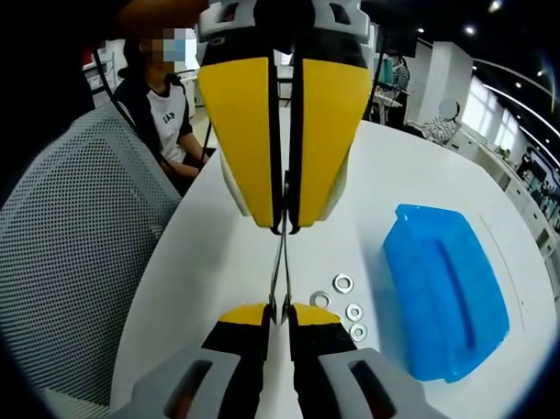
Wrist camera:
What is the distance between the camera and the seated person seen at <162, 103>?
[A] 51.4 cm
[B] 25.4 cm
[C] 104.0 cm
A
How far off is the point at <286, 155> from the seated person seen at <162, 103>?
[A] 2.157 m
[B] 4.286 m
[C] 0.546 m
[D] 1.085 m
C
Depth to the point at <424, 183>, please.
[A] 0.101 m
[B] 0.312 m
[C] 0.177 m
B
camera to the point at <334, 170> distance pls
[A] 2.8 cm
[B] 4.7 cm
B
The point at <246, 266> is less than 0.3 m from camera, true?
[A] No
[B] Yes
B
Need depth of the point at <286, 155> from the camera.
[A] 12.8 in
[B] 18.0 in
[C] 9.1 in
A
